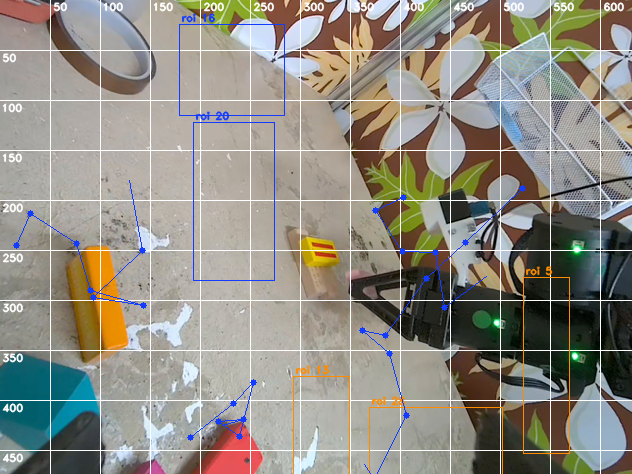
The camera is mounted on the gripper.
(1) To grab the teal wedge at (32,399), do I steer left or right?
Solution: The teal wedge at (32,399)? left.
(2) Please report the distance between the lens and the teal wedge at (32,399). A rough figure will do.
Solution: 18 cm or so.
